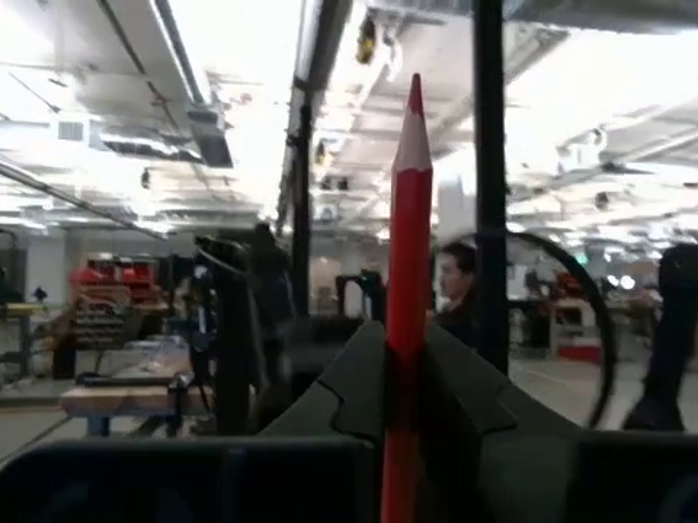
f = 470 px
Between the pencil at 403,291 and the spot at pixel 239,128, the one more in the foreground is the pencil at 403,291.
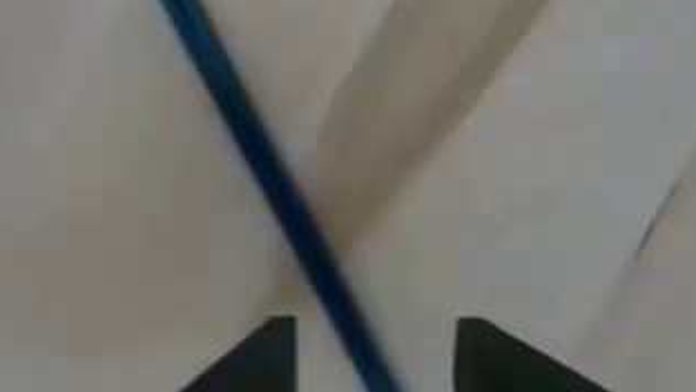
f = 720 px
Between the dark blue pencil at 250,157 and the spot at pixel 498,353, the one more in the foreground is the spot at pixel 498,353.
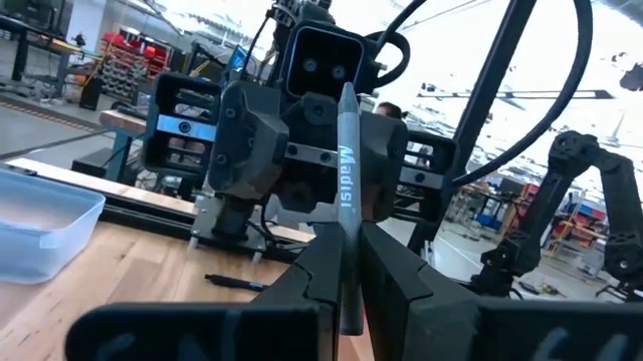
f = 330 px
Between the grey pen at 344,212 and the spot at pixel 126,155, the one more in the foreground is the grey pen at 344,212.
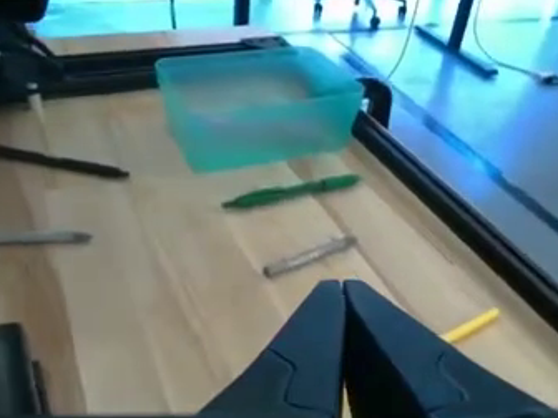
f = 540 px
Between the spot at pixel 542,369 and the spot at pixel 122,130, the one more in the foreground is the spot at pixel 542,369.
